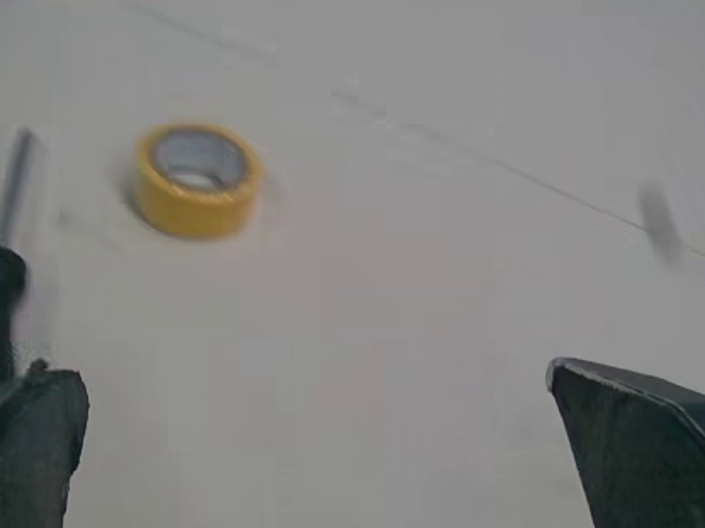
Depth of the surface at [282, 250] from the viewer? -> 24.7 centimetres.
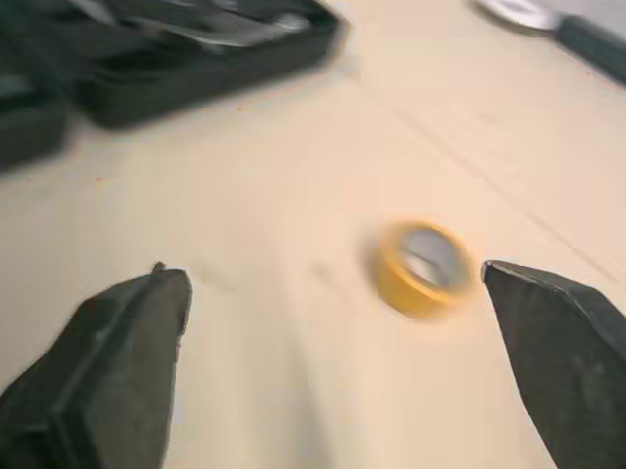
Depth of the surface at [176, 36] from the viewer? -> 24.7 centimetres.
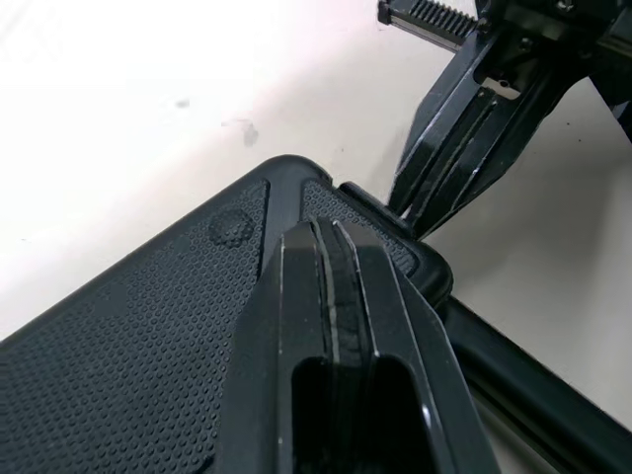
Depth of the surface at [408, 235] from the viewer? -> 11.4 centimetres.
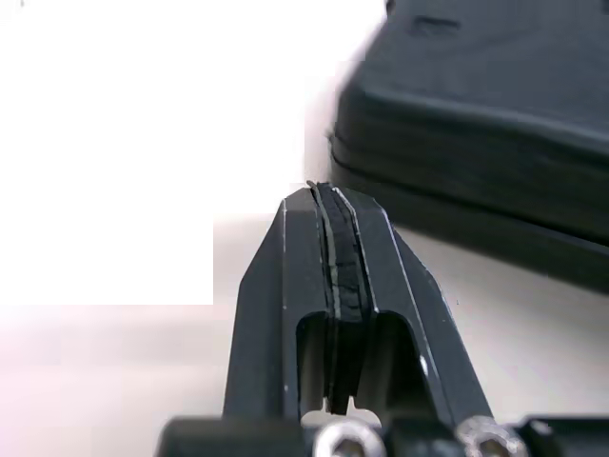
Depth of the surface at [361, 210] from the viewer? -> 7.2 centimetres.
